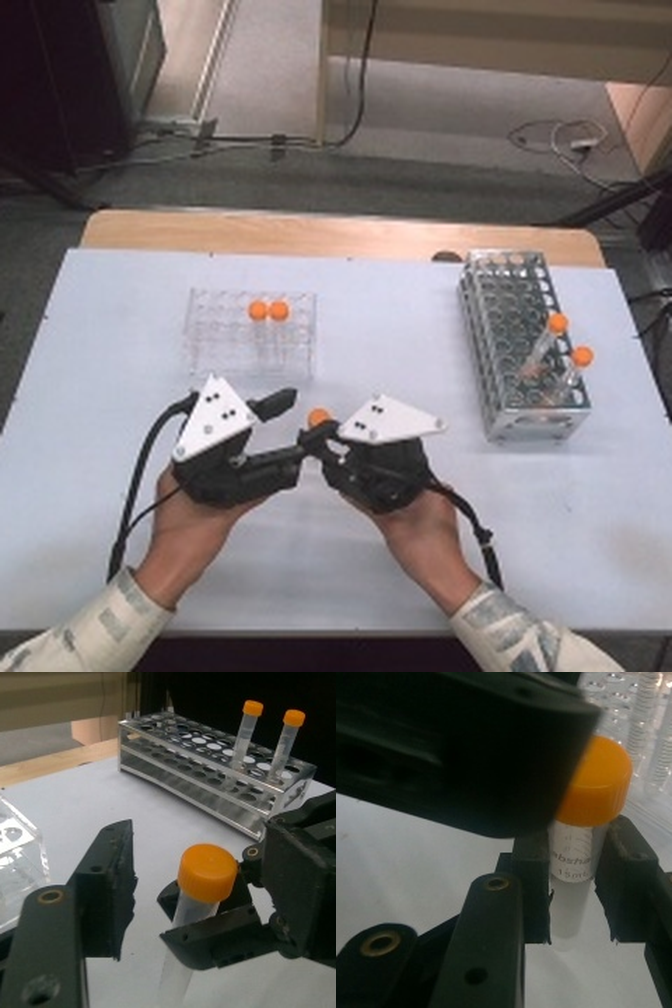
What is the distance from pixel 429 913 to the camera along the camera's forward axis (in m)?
0.20

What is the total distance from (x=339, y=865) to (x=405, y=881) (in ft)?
0.17

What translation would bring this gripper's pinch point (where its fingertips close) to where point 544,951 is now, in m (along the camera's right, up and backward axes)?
(-0.002, -0.058, -0.064)

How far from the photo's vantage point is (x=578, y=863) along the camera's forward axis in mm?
84

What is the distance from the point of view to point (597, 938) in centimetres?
17.4

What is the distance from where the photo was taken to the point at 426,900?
204mm

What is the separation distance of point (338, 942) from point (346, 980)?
15.8 centimetres

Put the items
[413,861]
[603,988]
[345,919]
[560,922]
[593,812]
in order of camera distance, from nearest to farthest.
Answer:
[593,812], [560,922], [603,988], [345,919], [413,861]

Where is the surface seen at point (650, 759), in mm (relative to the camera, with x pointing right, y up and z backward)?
(105, 58, -206)

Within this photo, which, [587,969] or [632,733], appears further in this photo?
[632,733]

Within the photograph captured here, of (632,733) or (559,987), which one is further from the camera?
(632,733)

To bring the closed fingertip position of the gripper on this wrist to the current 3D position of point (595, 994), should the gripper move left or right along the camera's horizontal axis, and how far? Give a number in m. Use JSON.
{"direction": "right", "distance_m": 0.023}

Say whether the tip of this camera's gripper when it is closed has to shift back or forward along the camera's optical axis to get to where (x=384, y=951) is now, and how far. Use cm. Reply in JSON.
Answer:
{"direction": "back", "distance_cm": 4.9}

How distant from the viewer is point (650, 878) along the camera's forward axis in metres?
0.07

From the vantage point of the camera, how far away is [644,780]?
0.22 m

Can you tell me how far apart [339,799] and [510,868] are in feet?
0.78

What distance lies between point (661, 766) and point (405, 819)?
0.645 feet

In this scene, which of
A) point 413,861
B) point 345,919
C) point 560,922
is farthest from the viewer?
point 413,861

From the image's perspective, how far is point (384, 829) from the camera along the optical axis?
247 mm

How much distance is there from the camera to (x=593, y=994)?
6.13 inches

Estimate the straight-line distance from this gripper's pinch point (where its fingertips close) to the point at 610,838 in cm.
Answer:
2.9

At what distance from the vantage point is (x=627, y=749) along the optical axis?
0.717 ft

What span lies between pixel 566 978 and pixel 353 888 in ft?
0.49

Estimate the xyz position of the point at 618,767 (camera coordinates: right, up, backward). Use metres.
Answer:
(0.023, 0.015, -0.060)

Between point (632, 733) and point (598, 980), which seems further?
point (632, 733)

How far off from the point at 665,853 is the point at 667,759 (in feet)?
0.22

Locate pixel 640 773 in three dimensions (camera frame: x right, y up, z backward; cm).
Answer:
(10.5, 5.1, -22.0)
